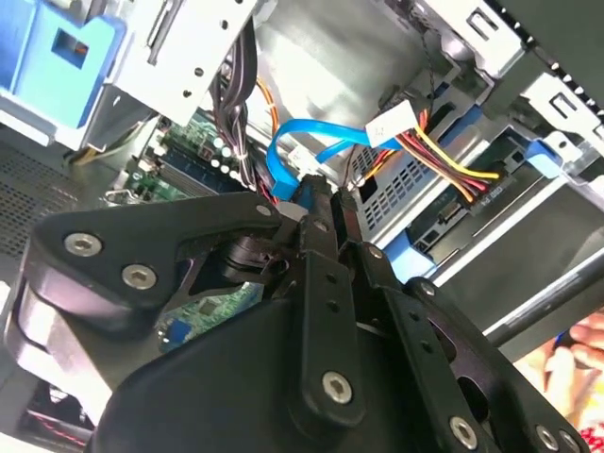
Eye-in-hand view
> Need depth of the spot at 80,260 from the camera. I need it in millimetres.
66 millimetres
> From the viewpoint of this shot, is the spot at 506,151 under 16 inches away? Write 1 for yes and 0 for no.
1
